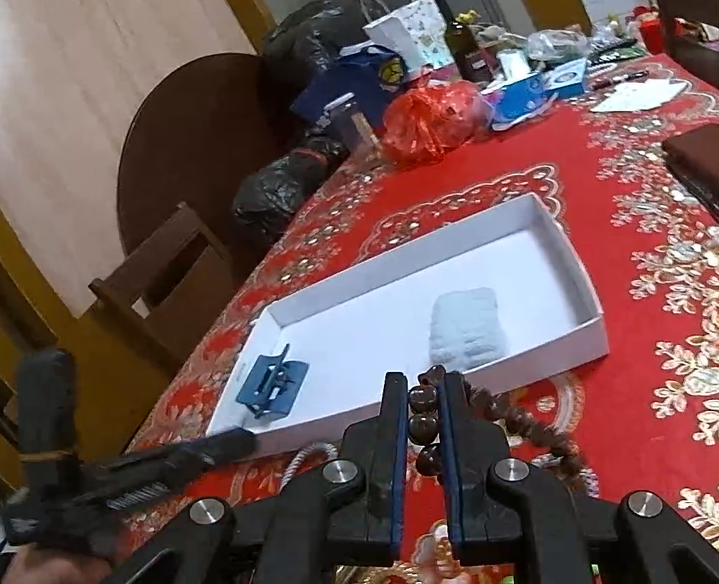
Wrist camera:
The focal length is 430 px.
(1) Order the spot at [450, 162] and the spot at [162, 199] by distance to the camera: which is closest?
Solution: spot at [450, 162]
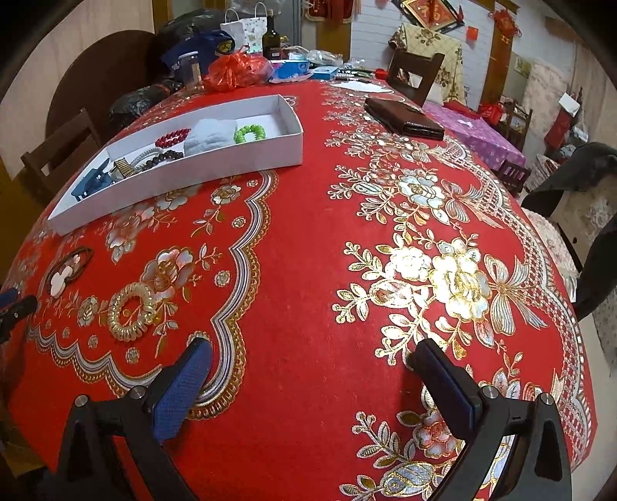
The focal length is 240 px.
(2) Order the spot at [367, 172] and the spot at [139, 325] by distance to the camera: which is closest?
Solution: spot at [139, 325]
